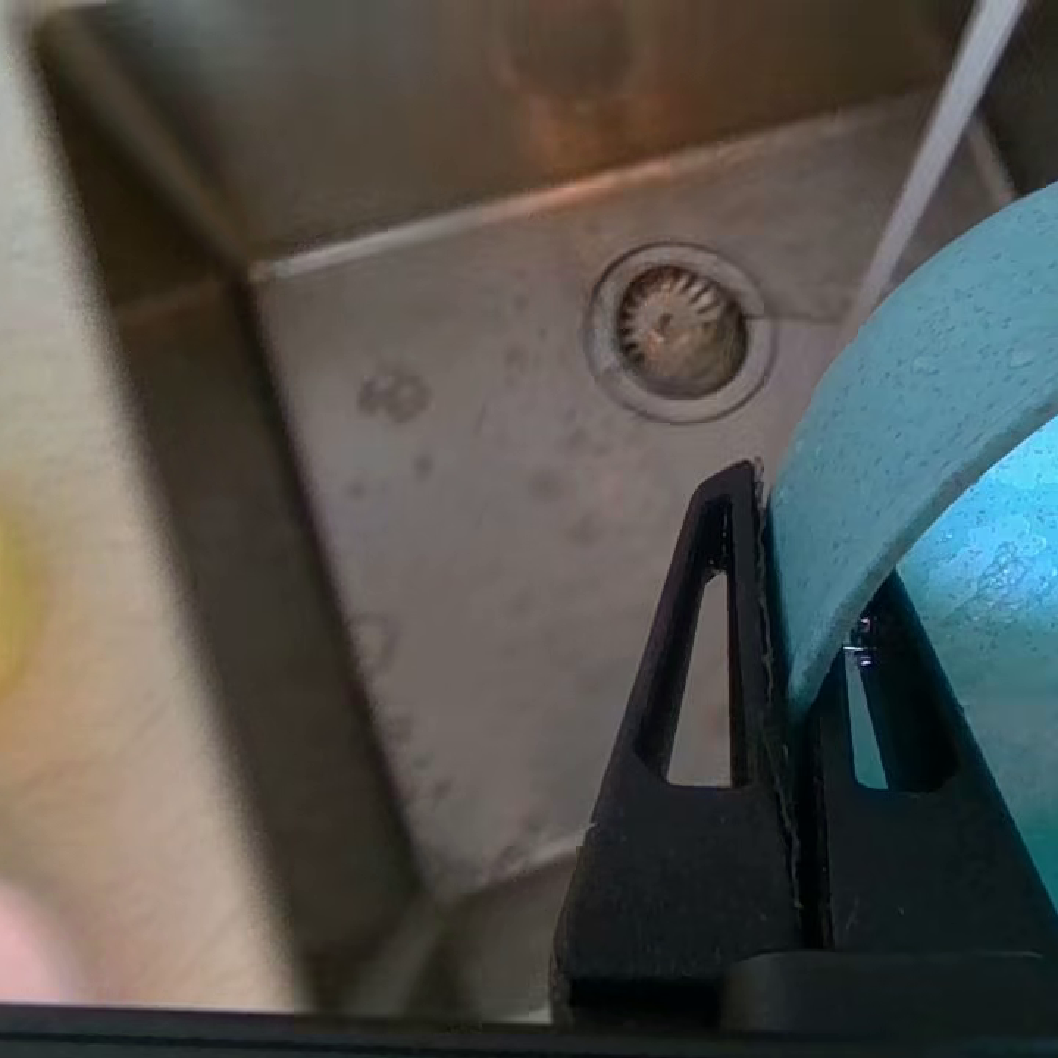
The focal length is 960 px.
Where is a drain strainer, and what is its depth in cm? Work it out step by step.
Pixel: (679, 343)
Edge pixels: (587, 333), (770, 333)
Size in the image = 770 - 587 = 183 px
Real size ~ 11.9 cm
Depth = focal length * real size / size in the image = 960 * 11.9 / 183 = 62.4 cm
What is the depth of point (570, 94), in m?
0.52
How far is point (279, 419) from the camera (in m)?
0.54
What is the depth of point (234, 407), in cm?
45.6
